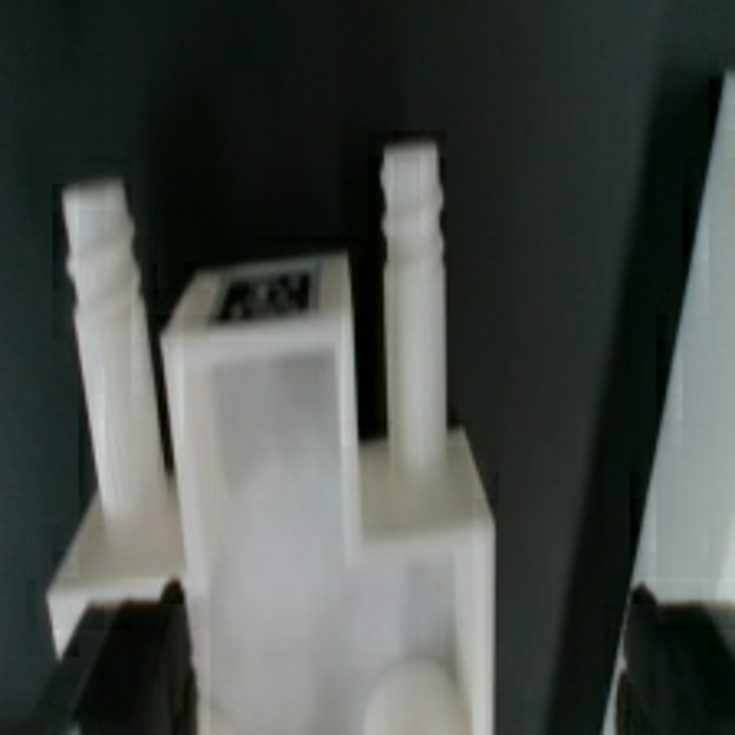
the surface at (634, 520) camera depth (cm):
15.8
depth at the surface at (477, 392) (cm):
14.6
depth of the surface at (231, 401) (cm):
13.8
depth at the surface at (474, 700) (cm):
14.4
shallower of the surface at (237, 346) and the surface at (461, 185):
surface at (237, 346)
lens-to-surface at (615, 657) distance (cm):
16.7
